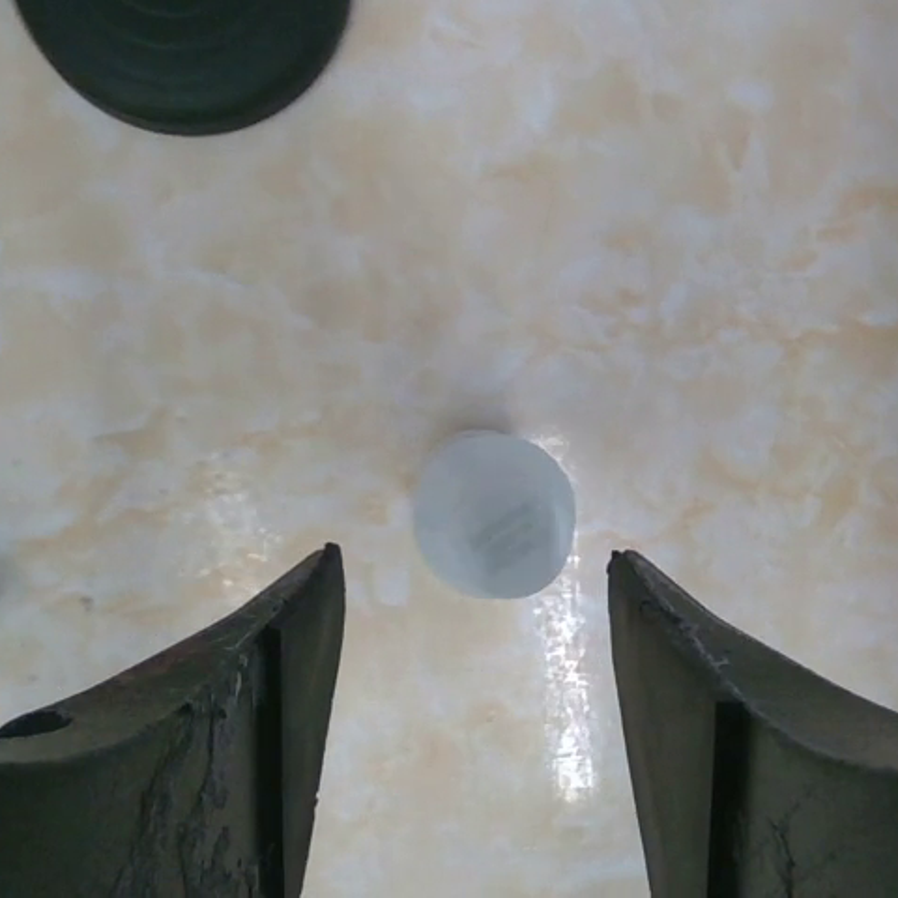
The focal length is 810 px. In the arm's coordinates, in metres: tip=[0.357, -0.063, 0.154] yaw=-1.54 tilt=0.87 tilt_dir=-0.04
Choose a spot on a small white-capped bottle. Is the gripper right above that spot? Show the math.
Small white-capped bottle: pixel (494, 513)
Spot straight below the gripper: (461, 542)
Offset right in the picture ≈ 0.007 m
Offset up in the picture ≈ 0.007 m
Picture right, in the arm's axes = (cos(yaw), sin(yaw)) = (cos(-1.54), sin(-1.54)) = (0.031, -1.000)
Picture up, in the arm's axes = (-sin(yaw), cos(yaw)) = (1.000, 0.031)
Move = offset right · picture right + offset up · picture up = 0.007 · (0.031, -1.000) + 0.007 · (1.000, 0.031) = (0.007, -0.007) m
Goal = tip + move = (0.357, -0.063) + (0.007, -0.007) = (0.364, -0.070) m
Distance to move = √(0.007² + (-0.007)²) = 0.010 m
Lined up (within 0.02 m)? 0.010 < 0.02, so yes
